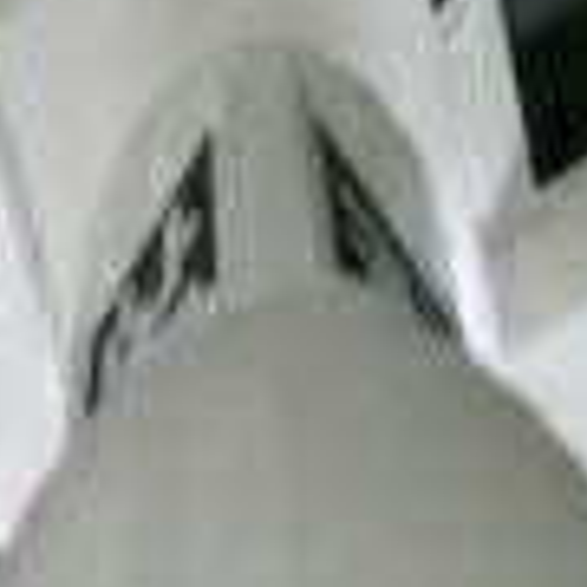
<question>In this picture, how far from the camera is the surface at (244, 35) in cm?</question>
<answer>13.3 centimetres</answer>
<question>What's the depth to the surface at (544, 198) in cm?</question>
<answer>20.6 centimetres</answer>
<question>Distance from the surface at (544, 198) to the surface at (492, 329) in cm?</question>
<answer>6.5 centimetres</answer>
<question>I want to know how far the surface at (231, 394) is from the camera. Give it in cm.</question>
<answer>7.1 centimetres</answer>
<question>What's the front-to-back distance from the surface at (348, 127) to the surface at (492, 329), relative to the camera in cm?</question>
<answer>5.0 centimetres</answer>
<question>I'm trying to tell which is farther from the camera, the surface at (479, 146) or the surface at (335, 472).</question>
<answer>The surface at (479, 146)</answer>
